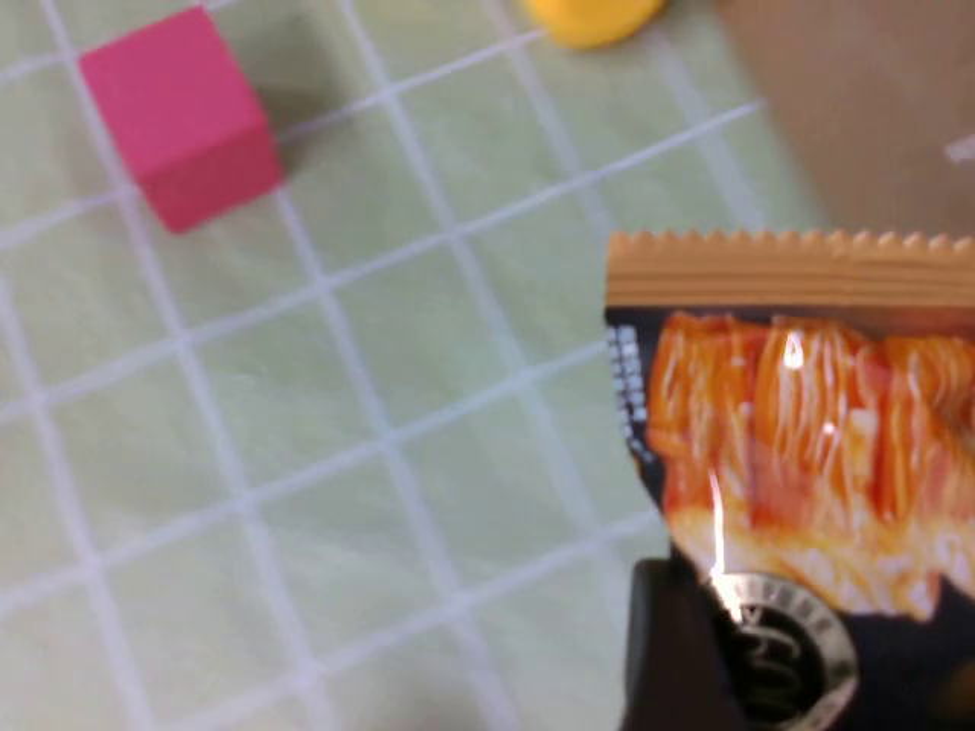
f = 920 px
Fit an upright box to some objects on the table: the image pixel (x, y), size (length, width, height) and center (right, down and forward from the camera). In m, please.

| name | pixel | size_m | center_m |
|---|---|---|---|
| pink cube | [175, 104] | [0.039, 0.036, 0.036] | [-0.080, -0.064, 0.253] |

